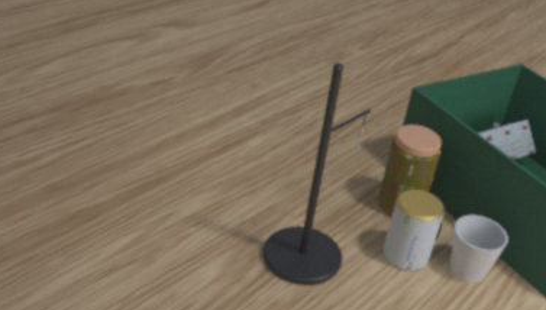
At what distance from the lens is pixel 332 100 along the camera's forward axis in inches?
36.07

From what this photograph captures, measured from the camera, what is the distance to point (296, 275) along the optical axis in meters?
1.030

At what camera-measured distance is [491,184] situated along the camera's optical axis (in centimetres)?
111.3

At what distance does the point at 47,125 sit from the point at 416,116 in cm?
65.8

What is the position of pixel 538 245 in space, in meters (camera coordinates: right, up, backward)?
(0.414, -0.142, -1.056)

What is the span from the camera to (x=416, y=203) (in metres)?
1.047

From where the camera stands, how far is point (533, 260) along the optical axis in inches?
42.12

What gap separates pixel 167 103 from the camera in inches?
55.41

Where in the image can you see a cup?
[472,258]

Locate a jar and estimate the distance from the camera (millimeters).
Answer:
[409,164], 1119 millimeters

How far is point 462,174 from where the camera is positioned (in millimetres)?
1166

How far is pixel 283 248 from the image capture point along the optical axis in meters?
1.077

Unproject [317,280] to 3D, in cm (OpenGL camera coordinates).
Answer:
(6.8, -18.5, -103.2)

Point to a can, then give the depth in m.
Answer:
(413, 229), 1.034 m
